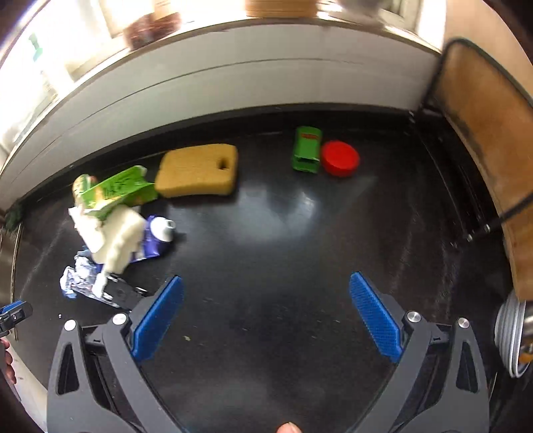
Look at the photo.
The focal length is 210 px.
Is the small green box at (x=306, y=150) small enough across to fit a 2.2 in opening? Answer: yep
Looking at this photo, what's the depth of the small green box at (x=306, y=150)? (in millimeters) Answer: roughly 243 mm
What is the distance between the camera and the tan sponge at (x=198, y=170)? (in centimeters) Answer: roughly 23.2 cm
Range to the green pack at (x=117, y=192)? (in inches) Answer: roughly 7.9 in
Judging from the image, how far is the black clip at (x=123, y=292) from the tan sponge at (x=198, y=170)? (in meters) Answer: roughly 0.185 m
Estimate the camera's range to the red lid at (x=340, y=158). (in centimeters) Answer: roughly 24.8 cm
